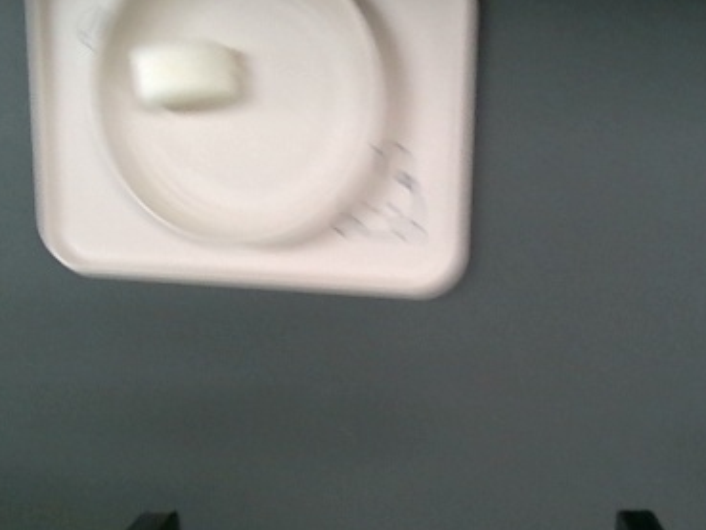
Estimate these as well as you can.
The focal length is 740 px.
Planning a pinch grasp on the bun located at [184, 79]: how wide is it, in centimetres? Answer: Roughly 4.4 centimetres.
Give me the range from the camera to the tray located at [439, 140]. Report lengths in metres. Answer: I'd say 0.490 metres.
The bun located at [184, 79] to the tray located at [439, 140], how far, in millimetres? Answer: ~172 millimetres
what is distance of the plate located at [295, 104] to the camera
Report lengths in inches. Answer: The depth is 19.7 inches.
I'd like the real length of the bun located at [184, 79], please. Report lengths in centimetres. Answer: That's around 7.3 centimetres.
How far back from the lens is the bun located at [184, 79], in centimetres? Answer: That's 48.4 centimetres.
